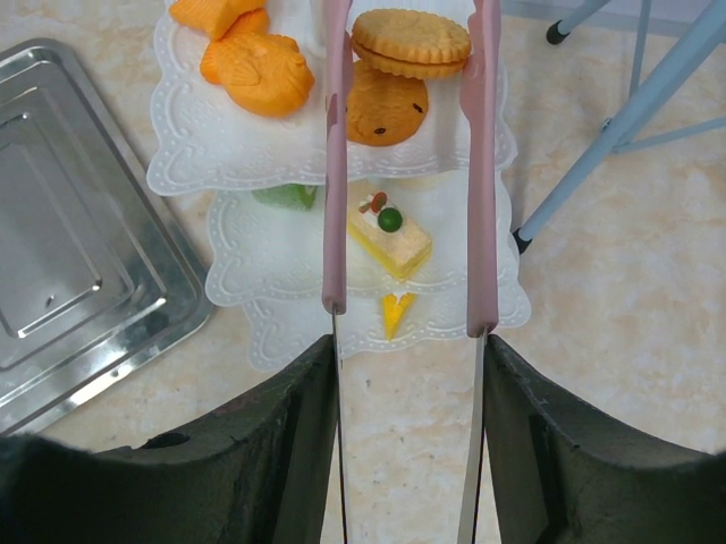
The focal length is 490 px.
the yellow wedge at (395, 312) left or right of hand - left
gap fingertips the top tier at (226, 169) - 11.1 cm
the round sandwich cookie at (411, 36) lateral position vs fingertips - left 0.1 cm
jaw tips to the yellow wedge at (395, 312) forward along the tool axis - 16.0 cm
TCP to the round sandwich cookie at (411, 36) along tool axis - 10.8 cm
